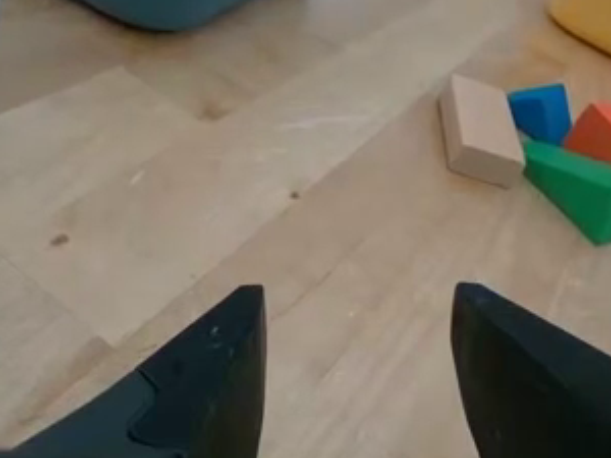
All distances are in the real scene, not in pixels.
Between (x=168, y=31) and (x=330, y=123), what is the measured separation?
0.083 meters

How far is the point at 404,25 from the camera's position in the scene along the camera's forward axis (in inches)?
14.71

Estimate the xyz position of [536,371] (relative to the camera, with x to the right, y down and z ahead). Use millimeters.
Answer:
(26, 16, 76)

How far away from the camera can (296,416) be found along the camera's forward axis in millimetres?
171

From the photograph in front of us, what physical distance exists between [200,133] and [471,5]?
10.28 inches

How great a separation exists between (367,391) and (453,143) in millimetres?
135

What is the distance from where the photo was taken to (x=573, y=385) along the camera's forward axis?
0.071 metres

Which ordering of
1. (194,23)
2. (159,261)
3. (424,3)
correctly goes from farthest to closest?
(424,3) → (194,23) → (159,261)

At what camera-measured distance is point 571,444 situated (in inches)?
2.74

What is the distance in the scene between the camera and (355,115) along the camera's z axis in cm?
28.7

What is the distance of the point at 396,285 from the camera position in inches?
8.56

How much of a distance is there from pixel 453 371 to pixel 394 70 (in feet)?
0.586

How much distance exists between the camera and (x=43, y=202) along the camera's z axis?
19.5 centimetres

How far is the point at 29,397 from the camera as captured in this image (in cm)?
15.2

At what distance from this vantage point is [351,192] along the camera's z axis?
0.807ft

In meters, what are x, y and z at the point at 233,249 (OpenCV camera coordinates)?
(-0.023, 0.006, 0.207)

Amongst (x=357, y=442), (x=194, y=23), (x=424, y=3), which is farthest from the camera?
(x=424, y=3)

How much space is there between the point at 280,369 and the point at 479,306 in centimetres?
9.4

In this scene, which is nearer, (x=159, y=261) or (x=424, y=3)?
(x=159, y=261)

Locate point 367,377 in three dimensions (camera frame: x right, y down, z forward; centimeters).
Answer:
(1.7, 4.2, 18.8)

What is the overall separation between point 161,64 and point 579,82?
10.10 inches

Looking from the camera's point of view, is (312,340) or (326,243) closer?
(312,340)

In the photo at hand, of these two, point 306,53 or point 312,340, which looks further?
point 306,53
